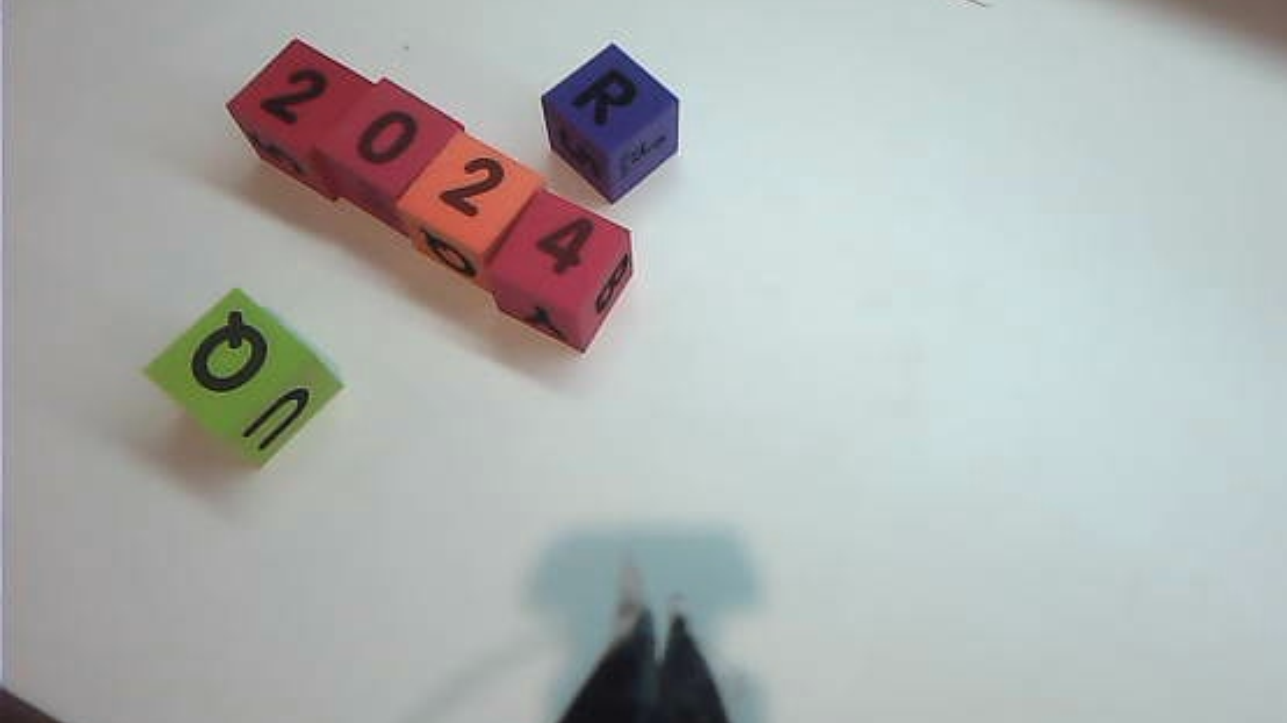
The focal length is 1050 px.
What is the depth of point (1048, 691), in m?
0.478
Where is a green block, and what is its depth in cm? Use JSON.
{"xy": [245, 375], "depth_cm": 46.1}
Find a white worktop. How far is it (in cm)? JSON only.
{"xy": [1046, 259], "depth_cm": 57.7}
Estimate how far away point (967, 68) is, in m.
0.631
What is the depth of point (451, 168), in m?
0.516
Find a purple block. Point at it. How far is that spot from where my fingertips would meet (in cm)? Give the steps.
Where the fingertips would meet: pixel (658, 640), depth ≈ 9.6 cm
Purple block: pixel (609, 119), depth ≈ 53.6 cm
Ahead = object depth - fingertip depth = 53.6 - 9.6 = 44.0 cm
Right of the fingertips ≈ -6.6 cm
Down from the fingertips ≈ -9.3 cm
Total distance = sqrt(ahead^2 + right^2 + down^2) = sqrt(44.0^2 + (-6.6)^2 + (-9.3)^2) = 45.5 cm
